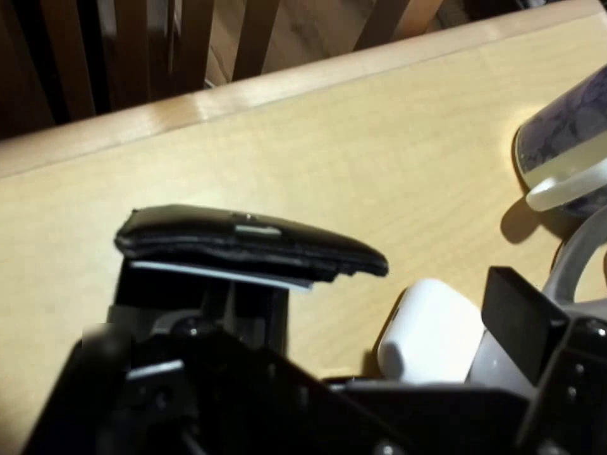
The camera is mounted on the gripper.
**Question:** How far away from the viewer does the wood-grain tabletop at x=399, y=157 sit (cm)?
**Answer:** Roughly 29.1 centimeters.

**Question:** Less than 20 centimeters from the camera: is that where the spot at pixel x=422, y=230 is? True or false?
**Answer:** False.

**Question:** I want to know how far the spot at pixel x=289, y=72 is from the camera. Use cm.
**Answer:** It's about 28.2 centimeters away.

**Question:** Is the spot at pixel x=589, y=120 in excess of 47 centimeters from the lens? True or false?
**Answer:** False.

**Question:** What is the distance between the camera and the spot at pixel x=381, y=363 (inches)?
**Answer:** The spot at pixel x=381, y=363 sits about 9.5 inches away.

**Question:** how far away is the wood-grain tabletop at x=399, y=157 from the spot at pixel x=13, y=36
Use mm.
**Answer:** 267 millimeters or so.

